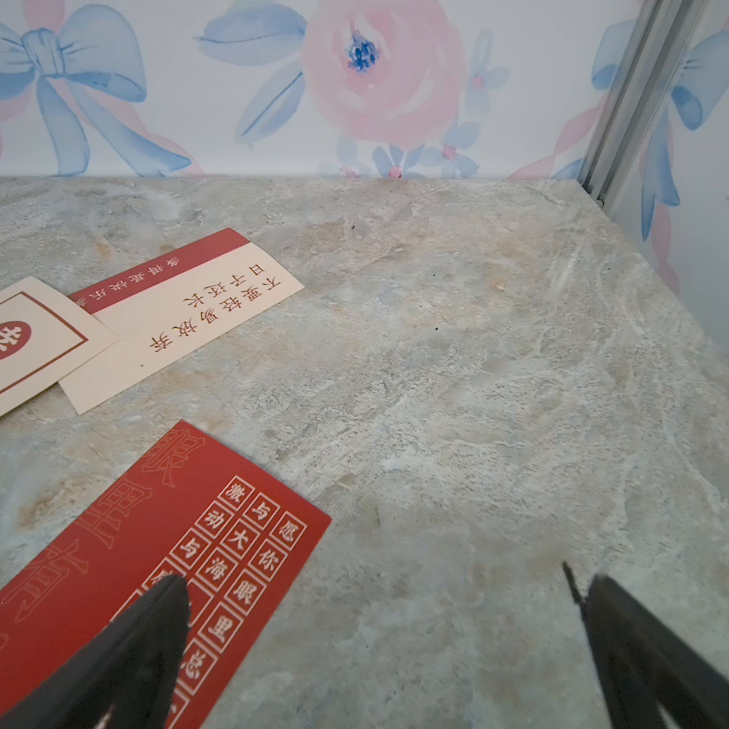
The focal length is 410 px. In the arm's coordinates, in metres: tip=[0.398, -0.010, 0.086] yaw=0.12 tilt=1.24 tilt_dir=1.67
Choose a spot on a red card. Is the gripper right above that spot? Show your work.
Red card: at (76, 568)
Spot straight below the gripper: (382, 669)
Gap right in the picture: about -0.124 m
Gap up in the picture: about 0.029 m
Picture right, in the arm's axes = (cos(yaw), sin(yaw)) = (cos(0.12), sin(0.12)) = (0.993, 0.120)
Picture up, in the arm's axes = (-sin(yaw), cos(yaw)) = (-0.120, 0.993)
Move = gap right * picture right + gap up * picture up = -0.124 * (0.993, 0.120) + 0.029 * (-0.120, 0.993) = (-0.127, 0.014) m
New position = tip + move = (0.398, -0.010) + (-0.127, 0.014) = (0.271, 0.004) m
Length of the move = sqrt((-0.127)^2 + 0.014^2) = 0.128 m
Lined up (within 0.02 m)? 0.128 >= 0.02, so no
